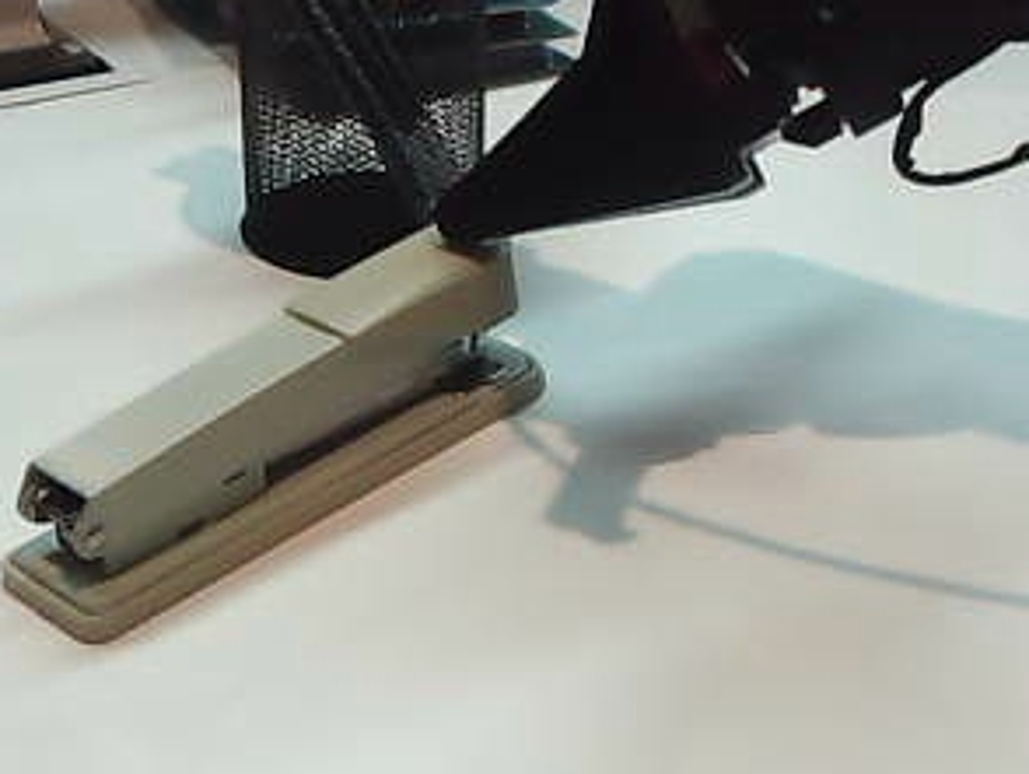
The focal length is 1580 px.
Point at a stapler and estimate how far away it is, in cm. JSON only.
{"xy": [369, 376], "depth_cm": 39.8}
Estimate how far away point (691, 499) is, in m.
0.399
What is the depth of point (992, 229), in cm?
53.5
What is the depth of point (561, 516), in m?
0.393
